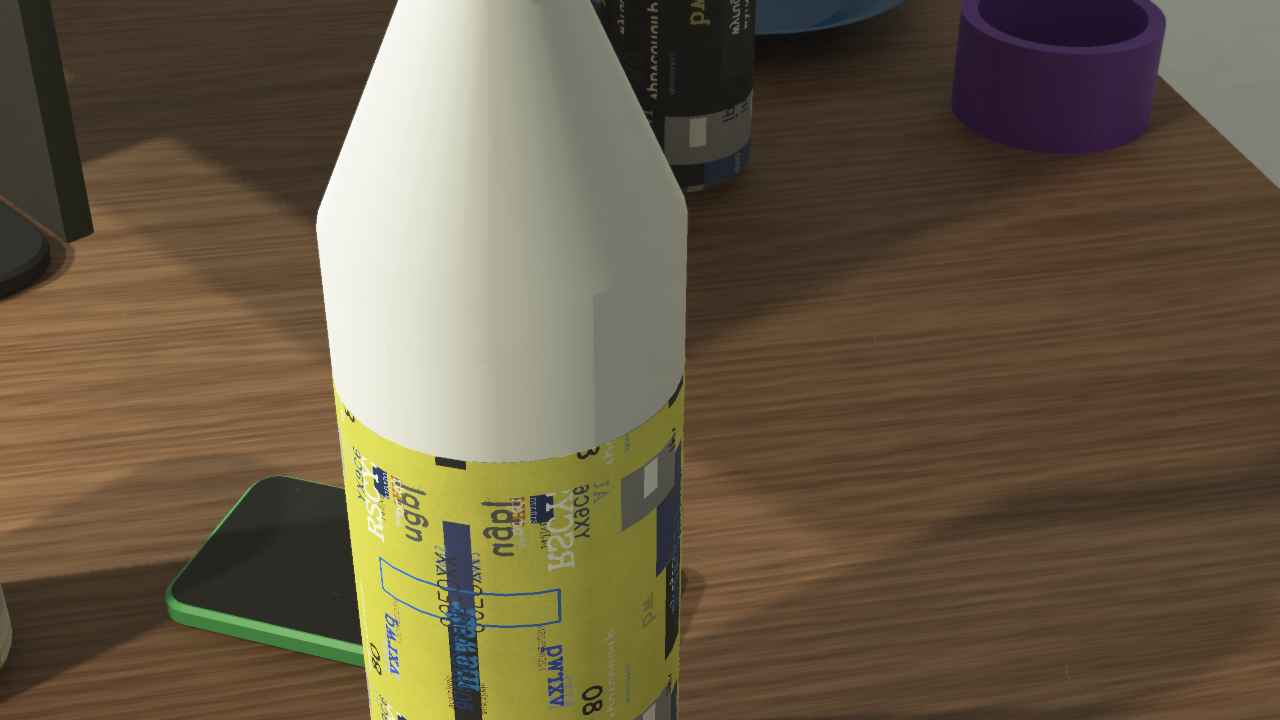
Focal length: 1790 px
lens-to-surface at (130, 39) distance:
90.0 cm.
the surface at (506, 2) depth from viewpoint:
32.6 cm.
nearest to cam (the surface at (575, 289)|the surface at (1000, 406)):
The surface at (575, 289).
